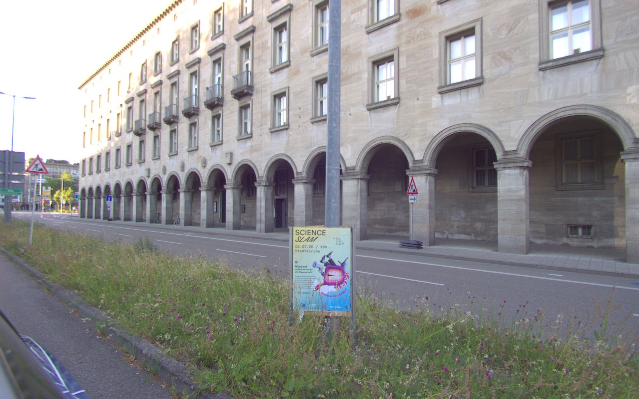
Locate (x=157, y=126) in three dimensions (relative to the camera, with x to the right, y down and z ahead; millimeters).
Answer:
(-15315, -6807, 32341)

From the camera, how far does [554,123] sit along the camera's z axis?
1188cm

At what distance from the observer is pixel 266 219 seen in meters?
21.8

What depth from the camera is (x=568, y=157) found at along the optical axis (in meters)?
14.2

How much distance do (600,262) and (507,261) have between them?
258 centimetres

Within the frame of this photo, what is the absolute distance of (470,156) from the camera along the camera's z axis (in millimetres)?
16530

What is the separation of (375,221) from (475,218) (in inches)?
223

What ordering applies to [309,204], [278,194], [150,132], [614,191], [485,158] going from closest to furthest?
[614,191], [485,158], [309,204], [278,194], [150,132]

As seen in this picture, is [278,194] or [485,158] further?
[278,194]

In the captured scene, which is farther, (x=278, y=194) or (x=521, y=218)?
(x=278, y=194)

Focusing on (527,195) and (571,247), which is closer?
(527,195)

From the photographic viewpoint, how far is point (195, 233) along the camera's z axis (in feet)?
79.2

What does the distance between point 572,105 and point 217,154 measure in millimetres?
21696

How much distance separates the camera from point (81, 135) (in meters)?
51.5

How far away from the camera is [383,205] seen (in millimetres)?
19749

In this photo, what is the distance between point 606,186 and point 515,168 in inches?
168

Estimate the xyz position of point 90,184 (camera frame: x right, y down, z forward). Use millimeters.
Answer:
(-32337, -2002, 47801)

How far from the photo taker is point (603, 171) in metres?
13.2

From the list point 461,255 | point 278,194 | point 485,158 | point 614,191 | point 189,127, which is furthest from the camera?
point 189,127

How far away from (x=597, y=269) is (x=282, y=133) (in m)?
16.3

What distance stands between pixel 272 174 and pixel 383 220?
25.5 feet

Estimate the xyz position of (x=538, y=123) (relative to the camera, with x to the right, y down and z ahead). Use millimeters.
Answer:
(7922, -2583, 11739)

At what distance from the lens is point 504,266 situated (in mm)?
10432
